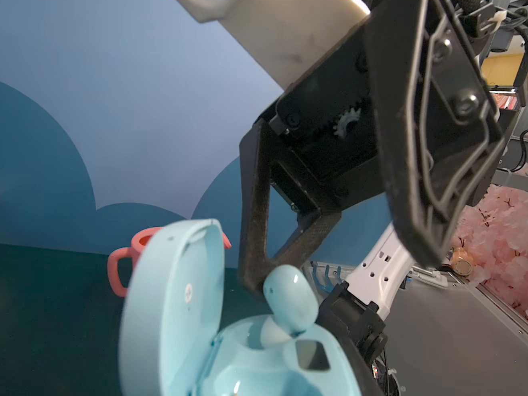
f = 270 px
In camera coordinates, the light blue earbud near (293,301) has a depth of 9 cm.
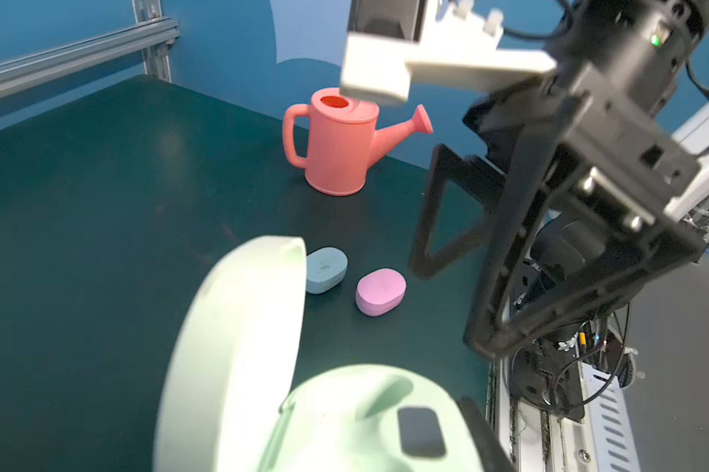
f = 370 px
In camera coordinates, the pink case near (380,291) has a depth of 40 cm.
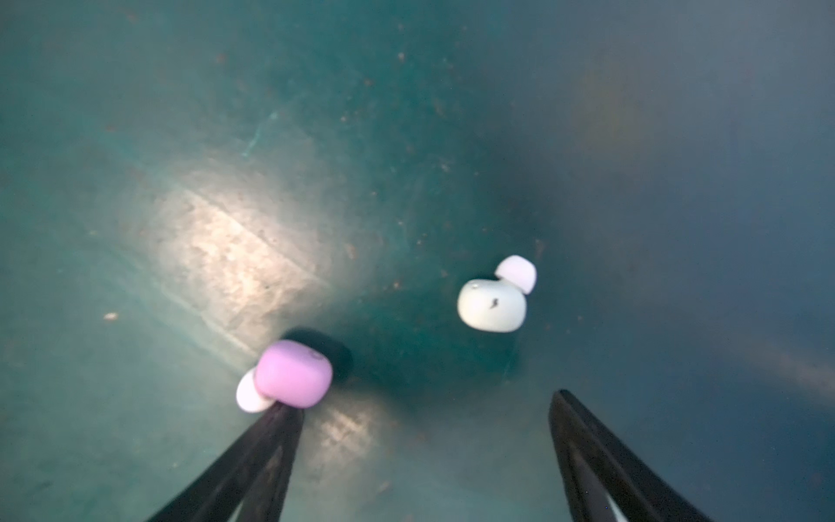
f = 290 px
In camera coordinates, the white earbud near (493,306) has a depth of 9 cm.
